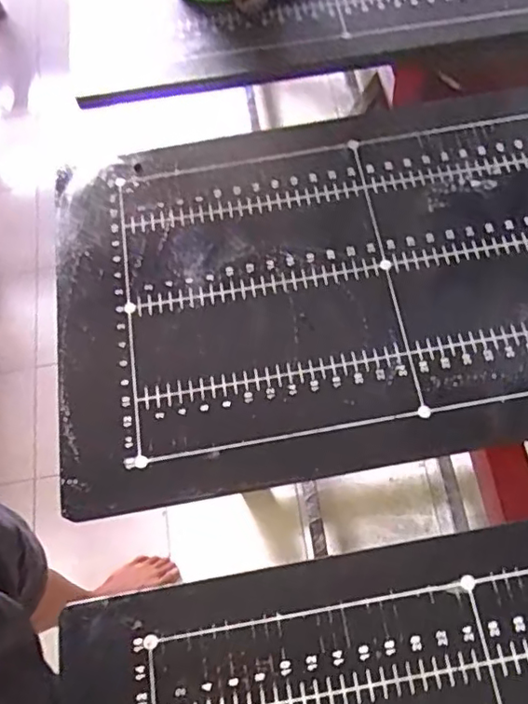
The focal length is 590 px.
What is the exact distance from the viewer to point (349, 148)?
687mm

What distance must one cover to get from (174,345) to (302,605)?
0.885ft

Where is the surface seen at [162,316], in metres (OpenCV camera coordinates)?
(-0.096, -0.031, 0.601)

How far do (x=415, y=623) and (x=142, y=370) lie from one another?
32.8cm

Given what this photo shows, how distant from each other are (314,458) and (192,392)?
12.9 centimetres

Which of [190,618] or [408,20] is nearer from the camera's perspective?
[190,618]

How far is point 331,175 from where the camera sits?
25.84 inches

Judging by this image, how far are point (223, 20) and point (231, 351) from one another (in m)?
0.476

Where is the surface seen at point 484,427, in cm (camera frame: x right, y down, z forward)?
(19.4, 6.6, 50.0)

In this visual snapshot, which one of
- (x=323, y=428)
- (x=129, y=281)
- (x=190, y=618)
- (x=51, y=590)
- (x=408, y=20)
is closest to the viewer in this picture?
(x=190, y=618)

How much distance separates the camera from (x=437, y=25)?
0.767 m

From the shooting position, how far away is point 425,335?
0.545 meters

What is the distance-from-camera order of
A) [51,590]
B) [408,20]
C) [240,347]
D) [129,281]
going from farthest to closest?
[51,590], [408,20], [129,281], [240,347]

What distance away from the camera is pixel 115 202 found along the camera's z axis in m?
0.682

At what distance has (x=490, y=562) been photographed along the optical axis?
43.2cm

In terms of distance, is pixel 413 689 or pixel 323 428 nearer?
pixel 413 689

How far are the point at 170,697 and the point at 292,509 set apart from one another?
3.183ft

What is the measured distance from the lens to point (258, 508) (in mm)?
1384

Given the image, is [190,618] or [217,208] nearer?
[190,618]

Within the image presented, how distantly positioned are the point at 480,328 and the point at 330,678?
0.333m

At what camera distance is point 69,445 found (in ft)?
1.752

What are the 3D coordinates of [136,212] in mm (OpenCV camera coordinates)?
(-131, -141, 670)

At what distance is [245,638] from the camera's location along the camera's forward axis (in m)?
0.431
